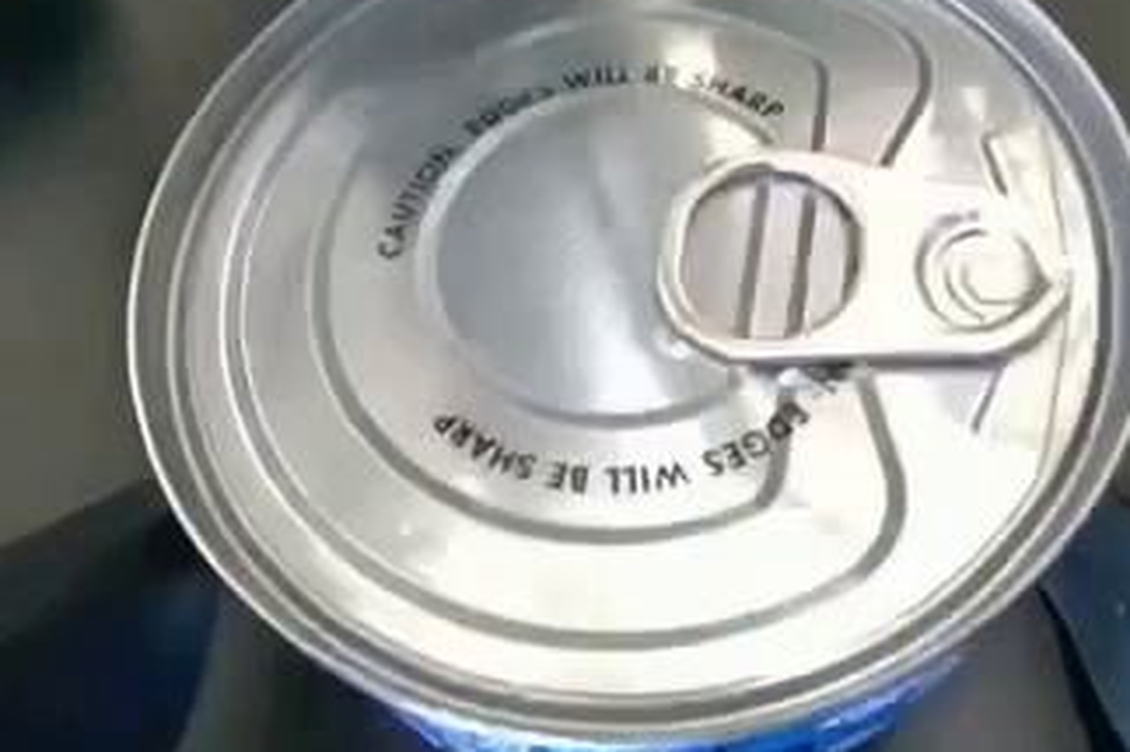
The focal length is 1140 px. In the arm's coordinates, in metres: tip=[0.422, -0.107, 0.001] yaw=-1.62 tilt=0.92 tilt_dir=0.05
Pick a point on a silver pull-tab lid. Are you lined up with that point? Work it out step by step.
Silver pull-tab lid: pixel (956, 295)
Going straight down, the gripper lands at: (646, 506)
Offset right in the image: about 0.022 m
Offset up in the image: about -0.002 m
Image right, in the arm's axes = (cos(yaw), sin(yaw)) = (cos(-1.62), sin(-1.62)) = (-0.049, -0.999)
Image up, in the arm's axes = (-sin(yaw), cos(yaw)) = (0.999, -0.049)
Move = offset right * image right + offset up * image up = 0.022 * (-0.049, -0.999) + (-0.002) * (0.999, -0.049) = (-0.003, -0.022) m
New position = tip + move = (0.422, -0.107) + (-0.003, -0.022) = (0.419, -0.129) m
Distance to move = sqrt((-0.003)^2 + (-0.022)^2) = 0.022 m
Lined up (within 0.02 m)? 0.022 >= 0.02, so no
